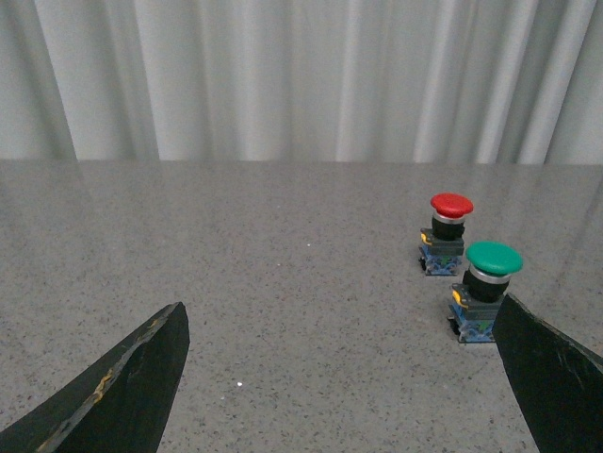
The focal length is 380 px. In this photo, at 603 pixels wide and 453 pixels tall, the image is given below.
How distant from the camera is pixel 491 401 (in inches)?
9.82

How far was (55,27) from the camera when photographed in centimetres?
56.1

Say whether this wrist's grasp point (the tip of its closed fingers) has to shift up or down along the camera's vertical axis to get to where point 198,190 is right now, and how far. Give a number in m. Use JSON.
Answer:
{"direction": "up", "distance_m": 0.084}

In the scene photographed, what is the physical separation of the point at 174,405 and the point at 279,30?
54.5cm

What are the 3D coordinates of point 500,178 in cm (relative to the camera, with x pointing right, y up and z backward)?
(32.9, 8.8, -61.6)

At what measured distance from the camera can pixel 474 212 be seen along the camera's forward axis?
500 millimetres

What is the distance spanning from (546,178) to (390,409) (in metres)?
0.550

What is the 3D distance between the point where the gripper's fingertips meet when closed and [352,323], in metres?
0.223

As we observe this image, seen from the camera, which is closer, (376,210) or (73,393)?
(73,393)

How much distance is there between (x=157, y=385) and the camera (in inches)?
3.25

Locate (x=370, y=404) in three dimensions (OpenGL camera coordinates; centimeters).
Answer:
(4.6, -11.4, -24.7)

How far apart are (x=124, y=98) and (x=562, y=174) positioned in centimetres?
75.6

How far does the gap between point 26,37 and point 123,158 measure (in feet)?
0.736

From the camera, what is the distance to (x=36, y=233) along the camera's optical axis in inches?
17.44

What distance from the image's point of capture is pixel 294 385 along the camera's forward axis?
0.260m

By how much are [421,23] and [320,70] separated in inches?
6.71

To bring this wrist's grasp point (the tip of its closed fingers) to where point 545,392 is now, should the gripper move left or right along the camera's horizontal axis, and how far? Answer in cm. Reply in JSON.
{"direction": "right", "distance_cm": 4.5}

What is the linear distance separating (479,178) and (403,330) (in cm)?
40.9

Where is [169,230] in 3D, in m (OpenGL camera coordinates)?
(-0.159, 0.002, -0.452)

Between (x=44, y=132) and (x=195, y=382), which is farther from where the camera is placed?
(x=44, y=132)

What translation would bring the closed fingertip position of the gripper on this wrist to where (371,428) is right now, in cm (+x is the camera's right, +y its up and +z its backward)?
(3.5, -10.1, -13.1)

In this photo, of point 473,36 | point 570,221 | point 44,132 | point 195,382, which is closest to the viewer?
point 195,382

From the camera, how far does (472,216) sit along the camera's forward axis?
49.1cm

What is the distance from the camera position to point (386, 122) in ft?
2.146

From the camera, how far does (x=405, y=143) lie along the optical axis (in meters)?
0.671

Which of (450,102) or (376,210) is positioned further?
(450,102)

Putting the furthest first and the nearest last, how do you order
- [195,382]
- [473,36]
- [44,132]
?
[44,132] > [473,36] > [195,382]
